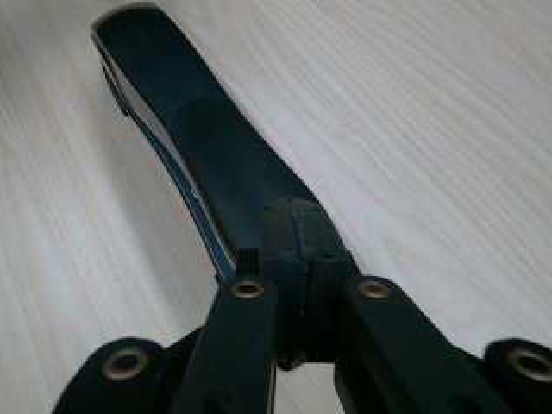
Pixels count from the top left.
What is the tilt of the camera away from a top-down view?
22°
